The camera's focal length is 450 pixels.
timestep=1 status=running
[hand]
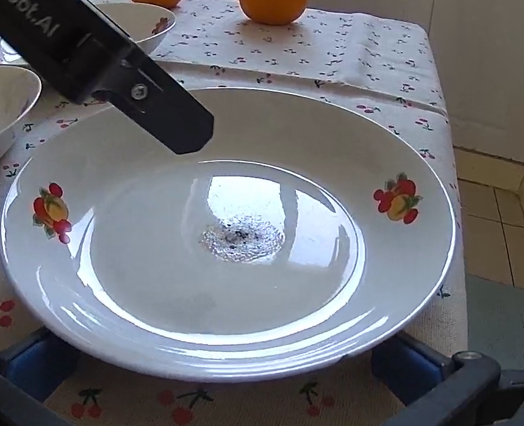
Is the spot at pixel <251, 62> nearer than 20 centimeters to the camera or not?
No.
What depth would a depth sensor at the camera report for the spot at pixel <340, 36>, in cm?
47.2
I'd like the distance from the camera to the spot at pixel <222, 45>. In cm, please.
42.0
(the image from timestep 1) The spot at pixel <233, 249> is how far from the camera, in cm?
18.6
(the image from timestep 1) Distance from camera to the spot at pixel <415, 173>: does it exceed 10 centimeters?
Yes.
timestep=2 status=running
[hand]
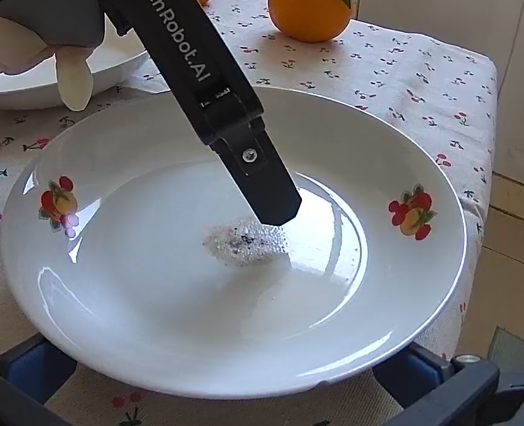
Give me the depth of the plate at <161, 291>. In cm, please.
15.3
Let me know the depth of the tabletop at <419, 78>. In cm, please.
36.7
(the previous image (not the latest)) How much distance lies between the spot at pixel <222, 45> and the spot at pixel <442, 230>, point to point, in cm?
32.6
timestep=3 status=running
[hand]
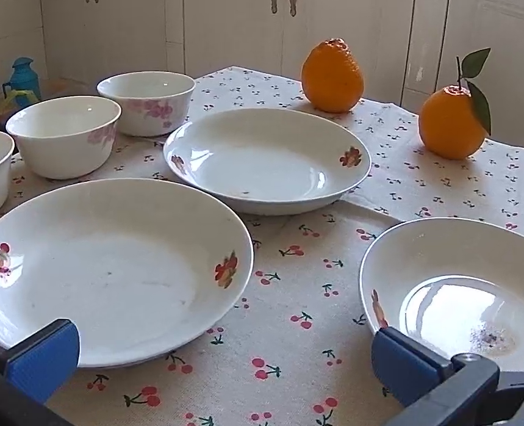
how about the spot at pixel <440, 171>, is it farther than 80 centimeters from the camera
No.
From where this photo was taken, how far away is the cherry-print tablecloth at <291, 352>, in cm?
24.9
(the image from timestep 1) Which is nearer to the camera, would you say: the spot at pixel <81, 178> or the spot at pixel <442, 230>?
spot at pixel <442, 230>
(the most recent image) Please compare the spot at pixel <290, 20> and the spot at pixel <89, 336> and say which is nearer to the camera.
spot at pixel <89, 336>
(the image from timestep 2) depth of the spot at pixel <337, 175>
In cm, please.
19.7
